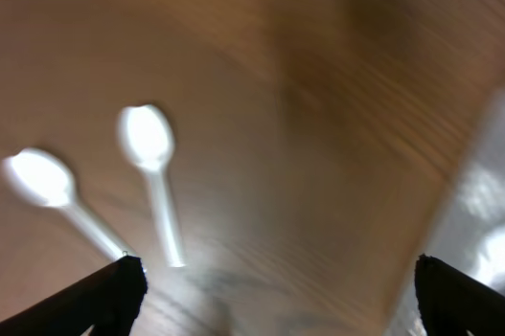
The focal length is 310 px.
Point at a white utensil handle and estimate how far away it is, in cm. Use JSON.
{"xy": [164, 212], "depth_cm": 32.6}
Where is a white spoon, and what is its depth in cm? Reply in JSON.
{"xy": [145, 131], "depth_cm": 32.0}
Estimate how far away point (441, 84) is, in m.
0.34
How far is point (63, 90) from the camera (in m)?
0.32
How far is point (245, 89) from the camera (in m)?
0.33
